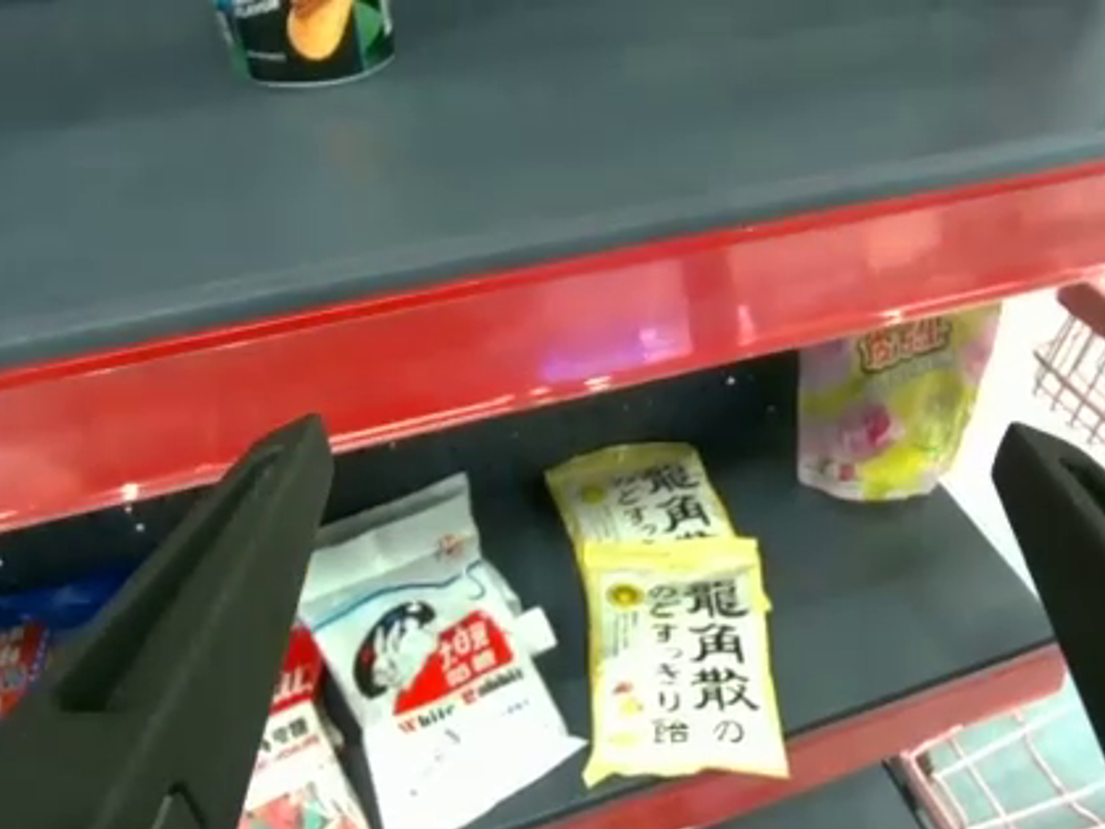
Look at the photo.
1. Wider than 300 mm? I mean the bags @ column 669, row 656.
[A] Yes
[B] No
B
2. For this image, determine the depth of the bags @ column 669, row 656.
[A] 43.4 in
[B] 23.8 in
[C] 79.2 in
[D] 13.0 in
B
